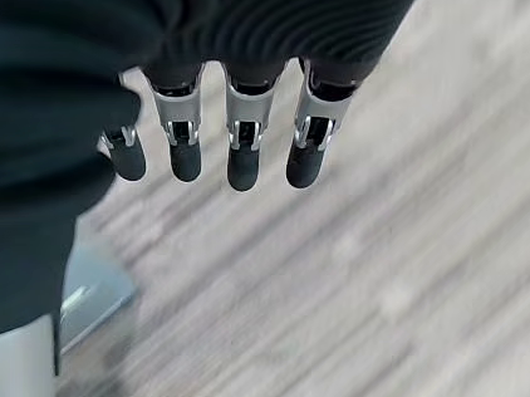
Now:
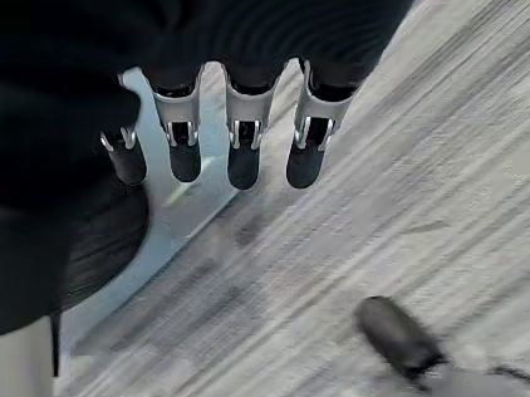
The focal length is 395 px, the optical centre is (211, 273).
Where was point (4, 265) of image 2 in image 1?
on the gripper
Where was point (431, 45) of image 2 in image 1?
[266, 211]
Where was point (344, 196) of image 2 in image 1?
[199, 328]
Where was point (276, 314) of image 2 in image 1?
out of view
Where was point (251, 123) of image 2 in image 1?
on the gripper
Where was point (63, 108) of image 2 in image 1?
on the gripper
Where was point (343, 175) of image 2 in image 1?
[199, 309]
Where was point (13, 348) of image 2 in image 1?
on the gripper
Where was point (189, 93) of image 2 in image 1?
on the gripper
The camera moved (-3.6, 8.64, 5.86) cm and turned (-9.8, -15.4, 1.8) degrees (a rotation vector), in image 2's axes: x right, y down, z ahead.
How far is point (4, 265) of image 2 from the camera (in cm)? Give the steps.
Same point in image 1: it moves with the camera, so can't triangulate
Depth ~ 5.1 cm
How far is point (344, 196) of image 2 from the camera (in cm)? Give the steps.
Same point in image 1: (199, 328)
Lens distortion: small
With the camera's turn undone = (199, 328) rotated by (9.8, 15.4, -1.8) degrees = (308, 259)
Disparity in y = 259 - 196 = 63 px
Pixels from centre = 259 - 273 = -14 px
Depth = (focal length * move down - pixels from centre * move ahead) / disparity = (395 * 8.64 - (-14) * 5.86) / 63 = (3412.8 - (-82.04)) / 63 = 3494.84 / 63 = 55.5 cm
